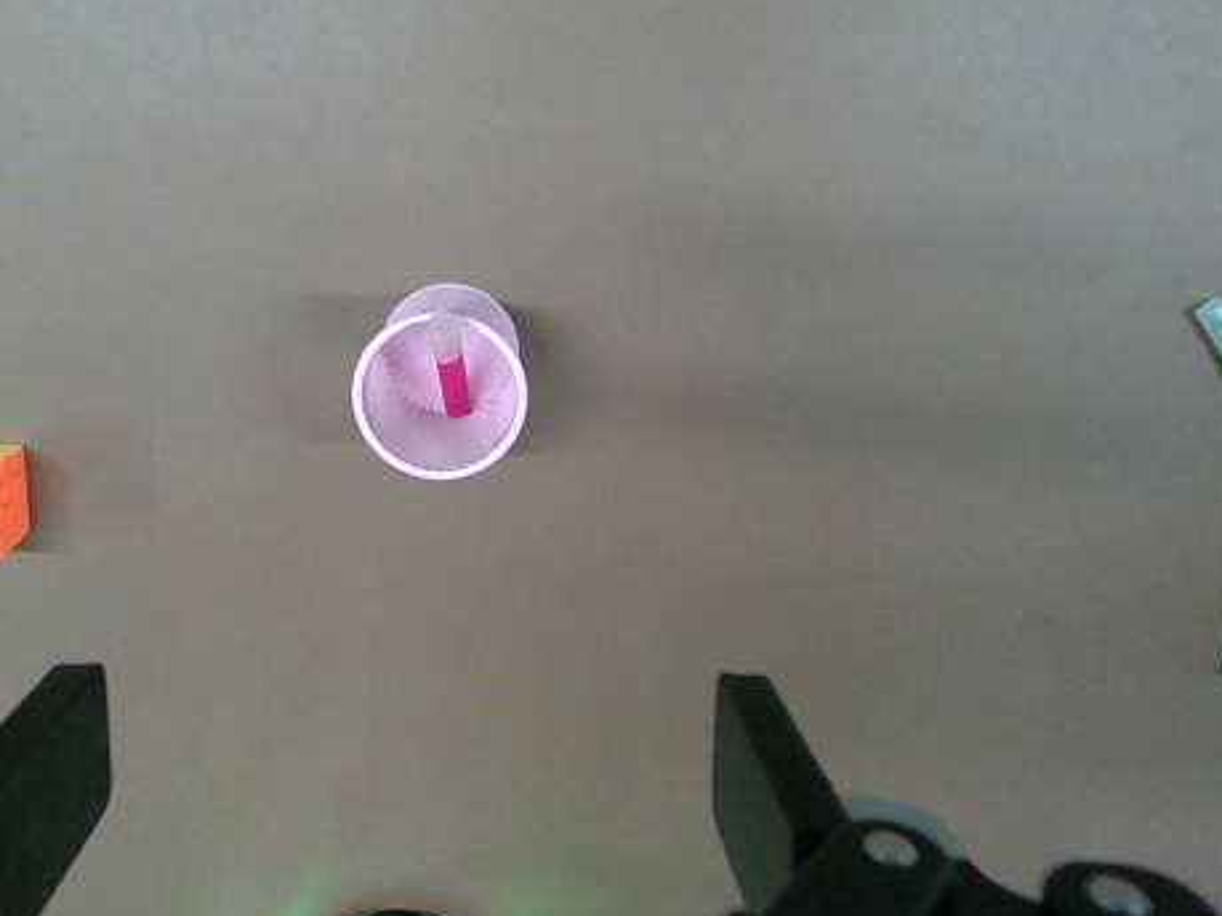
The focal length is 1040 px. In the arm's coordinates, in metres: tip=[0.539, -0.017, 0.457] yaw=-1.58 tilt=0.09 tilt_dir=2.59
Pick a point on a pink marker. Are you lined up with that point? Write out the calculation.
Pink marker: at (448, 326)
Going straight down, the gripper lands at: (494, 326)
Offset right in the picture ≈ -0.022 m
Offset up in the picture ≈ 0.010 m
Picture right, in the arm's axes = (cos(yaw), sin(yaw)) = (cos(-1.58), sin(-1.58)) = (-0.009, -1.000)
Picture up, in the arm's axes = (-sin(yaw), cos(yaw)) = (1.000, -0.009)
Move = offset right × picture right + offset up × picture up = -0.022 × (-0.009, -1.000) + 0.010 × (1.000, -0.009) = (0.010, 0.022) m
Goal = tip + move = (0.539, -0.017) + (0.010, 0.022) = (0.549, 0.005) m
Distance to move = √(0.010² + 0.022²) = 0.024 m
Lined up (within 0.02 m)? 0.024 ≥ 0.02, so no
